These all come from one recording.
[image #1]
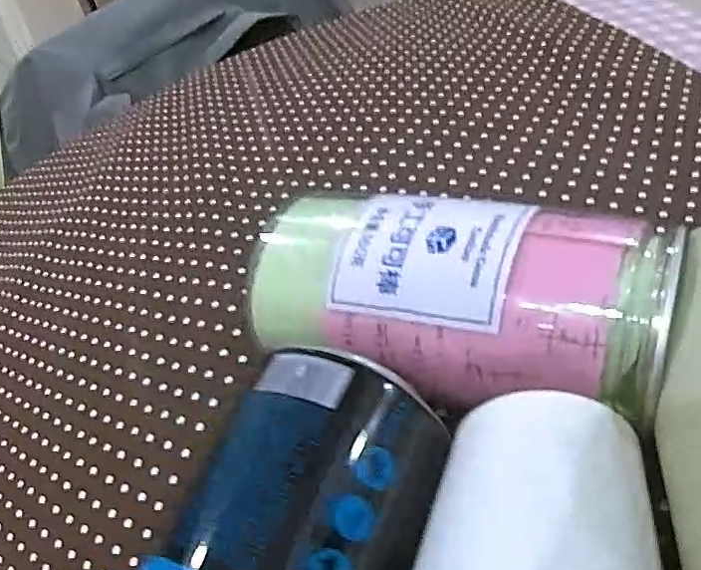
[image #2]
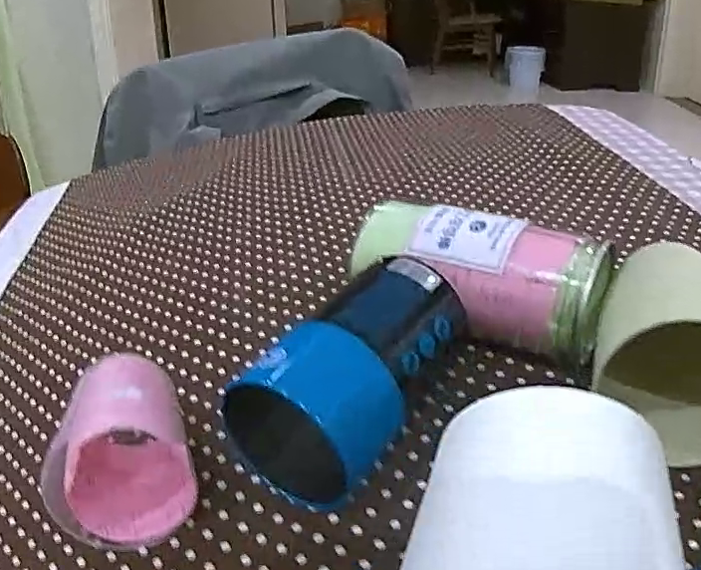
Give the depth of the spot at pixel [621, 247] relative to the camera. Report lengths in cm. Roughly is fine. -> About 42 cm.
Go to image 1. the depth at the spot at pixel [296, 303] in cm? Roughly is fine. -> About 19 cm.
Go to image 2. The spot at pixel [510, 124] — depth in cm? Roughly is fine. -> About 68 cm.
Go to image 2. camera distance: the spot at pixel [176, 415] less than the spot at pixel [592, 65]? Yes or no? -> Yes.
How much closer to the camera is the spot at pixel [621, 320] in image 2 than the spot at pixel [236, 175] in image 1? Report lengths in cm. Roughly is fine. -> 15 cm.
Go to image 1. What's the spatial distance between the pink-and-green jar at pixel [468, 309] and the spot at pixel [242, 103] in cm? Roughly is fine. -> About 37 cm.
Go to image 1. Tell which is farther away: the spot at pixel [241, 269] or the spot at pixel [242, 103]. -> The spot at pixel [242, 103].
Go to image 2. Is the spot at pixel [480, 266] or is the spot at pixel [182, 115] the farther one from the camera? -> The spot at pixel [182, 115].
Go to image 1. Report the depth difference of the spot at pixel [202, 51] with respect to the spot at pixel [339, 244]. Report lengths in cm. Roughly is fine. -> About 57 cm.
